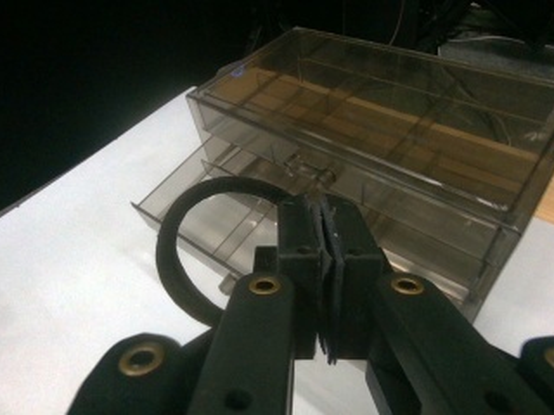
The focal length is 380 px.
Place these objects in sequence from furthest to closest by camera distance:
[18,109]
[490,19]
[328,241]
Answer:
1. [490,19]
2. [18,109]
3. [328,241]

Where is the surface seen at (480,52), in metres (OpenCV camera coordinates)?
(0.871, -0.664, 1.601)

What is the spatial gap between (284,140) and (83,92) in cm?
135.1

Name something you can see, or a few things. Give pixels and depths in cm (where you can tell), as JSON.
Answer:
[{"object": "ring", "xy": [167, 255]}, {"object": "box", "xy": [393, 111], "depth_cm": 32.2}]

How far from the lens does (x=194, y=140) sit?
0.421m

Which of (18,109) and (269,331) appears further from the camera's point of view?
(18,109)

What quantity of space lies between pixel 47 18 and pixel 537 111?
1.374 metres

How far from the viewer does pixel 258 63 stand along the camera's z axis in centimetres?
31.5

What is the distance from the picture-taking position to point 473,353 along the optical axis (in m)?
0.056

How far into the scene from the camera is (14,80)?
46.10 inches

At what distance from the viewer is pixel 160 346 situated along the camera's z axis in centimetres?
6.1

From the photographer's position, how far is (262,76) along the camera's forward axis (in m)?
0.322

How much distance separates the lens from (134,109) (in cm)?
150.9

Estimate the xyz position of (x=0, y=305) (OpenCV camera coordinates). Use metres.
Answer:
(-0.230, 0.081, 0.310)

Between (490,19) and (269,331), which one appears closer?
(269,331)

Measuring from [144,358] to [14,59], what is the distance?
142.4cm

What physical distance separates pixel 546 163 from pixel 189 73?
1.615 m

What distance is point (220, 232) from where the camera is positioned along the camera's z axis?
32.8cm
